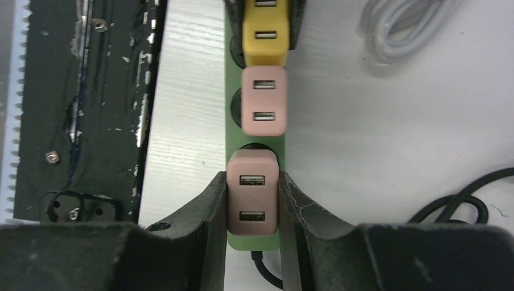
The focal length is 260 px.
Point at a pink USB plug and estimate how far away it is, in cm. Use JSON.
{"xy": [265, 78], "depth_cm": 14.8}
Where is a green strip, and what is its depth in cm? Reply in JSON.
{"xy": [236, 139], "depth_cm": 19.6}
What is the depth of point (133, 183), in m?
0.236
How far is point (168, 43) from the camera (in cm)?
22.7
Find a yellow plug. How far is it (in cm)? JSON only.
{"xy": [265, 21], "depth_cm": 14.6}
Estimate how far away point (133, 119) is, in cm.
23.2
